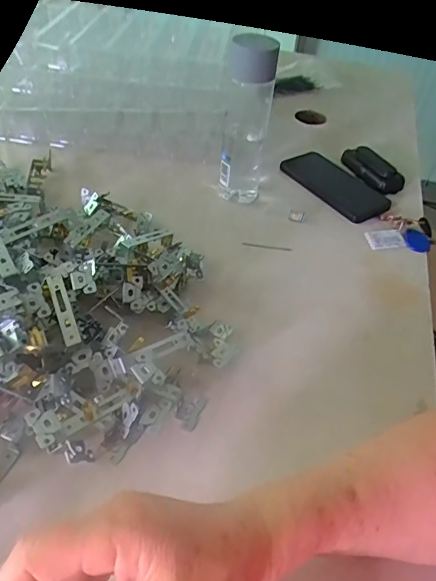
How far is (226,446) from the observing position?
39.6 centimetres

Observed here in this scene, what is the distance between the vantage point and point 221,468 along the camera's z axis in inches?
14.90

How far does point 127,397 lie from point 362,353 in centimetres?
24.3

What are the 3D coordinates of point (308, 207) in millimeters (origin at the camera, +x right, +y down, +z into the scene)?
(133, -123, 672)

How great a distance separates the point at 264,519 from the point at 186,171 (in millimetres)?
530

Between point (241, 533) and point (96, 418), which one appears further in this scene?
point (96, 418)

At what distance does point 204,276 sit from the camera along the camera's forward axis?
1.616 feet

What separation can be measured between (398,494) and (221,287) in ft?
0.90

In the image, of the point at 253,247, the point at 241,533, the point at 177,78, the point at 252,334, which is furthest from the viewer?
the point at 177,78

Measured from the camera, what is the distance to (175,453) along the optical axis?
0.38 m

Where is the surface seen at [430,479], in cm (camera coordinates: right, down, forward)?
(14.1, 12.5, 30.1)

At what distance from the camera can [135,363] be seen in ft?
1.26

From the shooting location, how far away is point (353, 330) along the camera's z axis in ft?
1.60

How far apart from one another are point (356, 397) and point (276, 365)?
81 mm

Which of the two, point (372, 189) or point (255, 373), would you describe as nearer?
point (255, 373)

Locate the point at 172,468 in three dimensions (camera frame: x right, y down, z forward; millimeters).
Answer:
(-37, 146, 373)

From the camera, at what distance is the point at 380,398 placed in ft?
1.43

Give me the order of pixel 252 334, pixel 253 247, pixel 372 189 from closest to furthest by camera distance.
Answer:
1. pixel 252 334
2. pixel 253 247
3. pixel 372 189

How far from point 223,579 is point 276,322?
290 mm

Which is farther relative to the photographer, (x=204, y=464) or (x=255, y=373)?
(x=255, y=373)

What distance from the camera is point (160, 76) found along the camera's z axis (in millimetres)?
633

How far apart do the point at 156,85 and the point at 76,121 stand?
124mm

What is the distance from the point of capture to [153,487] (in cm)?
36.1
